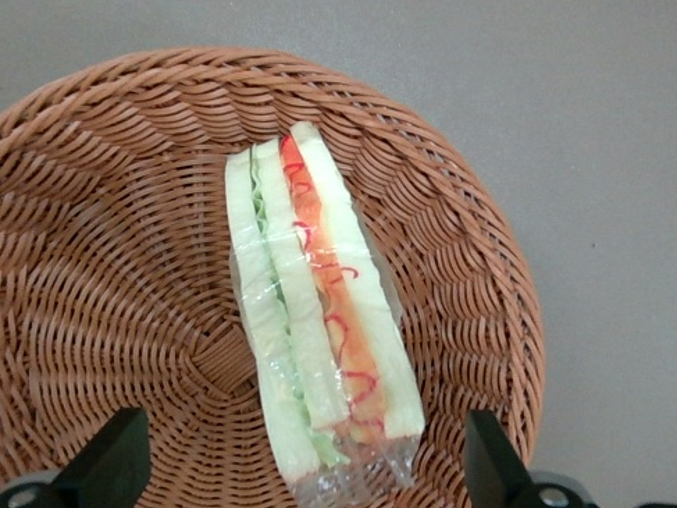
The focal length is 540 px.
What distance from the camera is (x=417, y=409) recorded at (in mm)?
170

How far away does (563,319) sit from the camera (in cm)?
30.0

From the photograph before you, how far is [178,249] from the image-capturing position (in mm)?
274

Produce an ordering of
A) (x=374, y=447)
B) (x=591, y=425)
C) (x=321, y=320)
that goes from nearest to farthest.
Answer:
(x=374, y=447)
(x=321, y=320)
(x=591, y=425)

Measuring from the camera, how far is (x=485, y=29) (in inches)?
10.89

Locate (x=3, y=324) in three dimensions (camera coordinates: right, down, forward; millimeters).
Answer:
(-167, 35, 271)

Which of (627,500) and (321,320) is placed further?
(627,500)

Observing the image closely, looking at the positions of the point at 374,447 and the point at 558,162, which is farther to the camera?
the point at 558,162

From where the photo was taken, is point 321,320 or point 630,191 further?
point 630,191

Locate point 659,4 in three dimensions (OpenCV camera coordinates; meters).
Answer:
(0.170, -0.132, 0.278)

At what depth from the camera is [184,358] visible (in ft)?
0.921

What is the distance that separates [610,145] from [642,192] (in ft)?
0.106

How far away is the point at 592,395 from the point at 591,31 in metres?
0.202

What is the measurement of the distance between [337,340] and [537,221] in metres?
0.162

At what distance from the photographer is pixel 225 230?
0.274 m

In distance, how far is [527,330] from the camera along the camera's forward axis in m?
0.241

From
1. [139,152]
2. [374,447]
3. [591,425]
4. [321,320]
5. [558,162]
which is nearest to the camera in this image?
[374,447]

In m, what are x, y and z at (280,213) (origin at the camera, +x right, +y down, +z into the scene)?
(-0.024, -0.016, 0.220)

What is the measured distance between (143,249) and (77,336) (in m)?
0.056

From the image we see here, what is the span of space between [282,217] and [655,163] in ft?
0.695

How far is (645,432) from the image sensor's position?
0.311 m

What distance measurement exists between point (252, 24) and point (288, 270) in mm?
143

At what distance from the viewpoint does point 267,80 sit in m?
0.222
